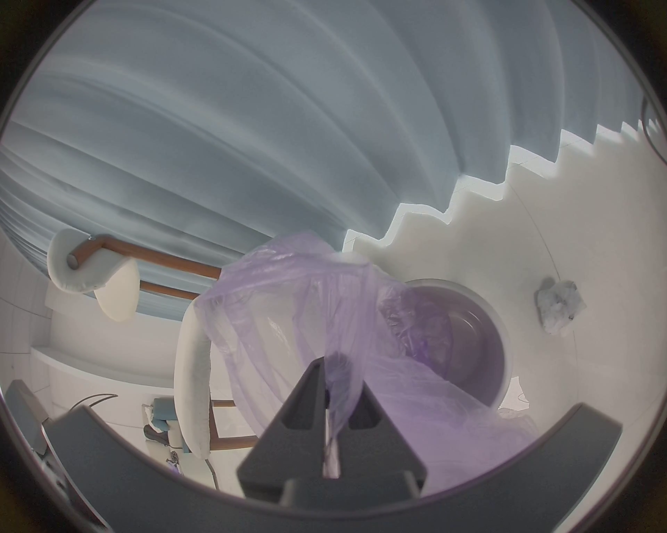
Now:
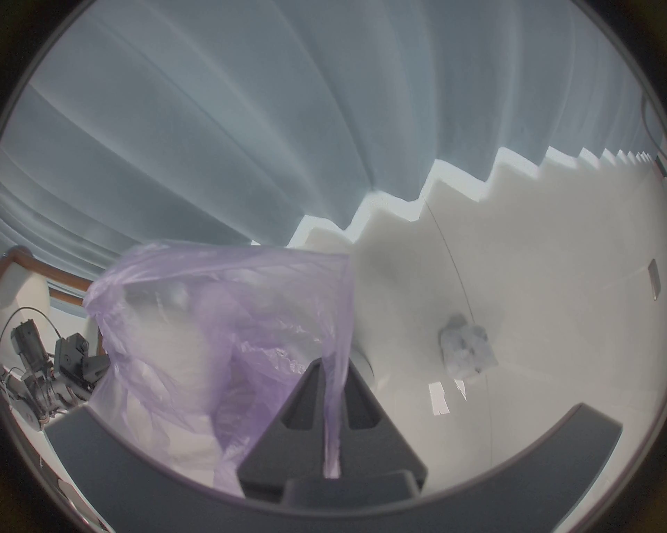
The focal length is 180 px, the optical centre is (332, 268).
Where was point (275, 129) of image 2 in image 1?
[408, 126]
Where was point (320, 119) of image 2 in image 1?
[430, 118]
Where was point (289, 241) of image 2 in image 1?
[389, 227]
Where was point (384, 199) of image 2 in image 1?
[474, 183]
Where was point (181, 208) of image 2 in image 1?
[293, 199]
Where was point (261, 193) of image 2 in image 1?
[371, 182]
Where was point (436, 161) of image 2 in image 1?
[511, 147]
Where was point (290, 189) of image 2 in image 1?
[397, 177]
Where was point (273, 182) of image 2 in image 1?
[379, 172]
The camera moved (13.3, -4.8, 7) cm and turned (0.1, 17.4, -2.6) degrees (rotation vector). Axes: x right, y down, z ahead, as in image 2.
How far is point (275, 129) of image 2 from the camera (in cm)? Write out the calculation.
Match in image 1: (408, 126)
Lens distortion: too large to triangulate
Depth by eye ≈ 19.2 cm
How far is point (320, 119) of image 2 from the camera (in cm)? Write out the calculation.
Match in image 1: (430, 118)
Lens distortion: too large to triangulate
Depth by eye ≈ 23.1 cm
